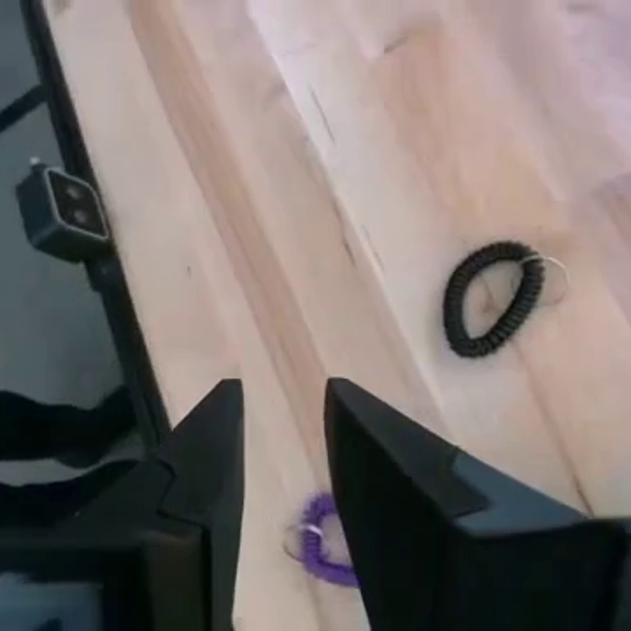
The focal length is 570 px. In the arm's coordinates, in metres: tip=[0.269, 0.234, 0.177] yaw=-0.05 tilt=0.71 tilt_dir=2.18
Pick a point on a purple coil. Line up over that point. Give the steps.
Purple coil: at (335, 572)
Spot straight below the gripper: (445, 414)
Gap right in the picture ~ -0.053 m
Gap up in the picture ~ -0.076 m
Picture right, in the arm's axes = (cos(yaw), sin(yaw)) = (cos(-0.05), sin(-0.05)) = (0.999, -0.050)
Picture up, in the arm's axes = (-sin(yaw), cos(yaw)) = (0.050, 0.999)
Move = gap right * picture right + gap up * picture up = -0.053 * (0.999, -0.050) + (-0.076) * (0.050, 0.999) = (-0.057, -0.073) m
Goal = tip + move = (0.269, 0.234) + (-0.057, -0.073) = (0.212, 0.161) m
Distance to move = sqrt((-0.057)**2 + (-0.073)**2) = 0.093 m
Already lined up (within 0.02 m)? 0.093 >= 0.02, so no
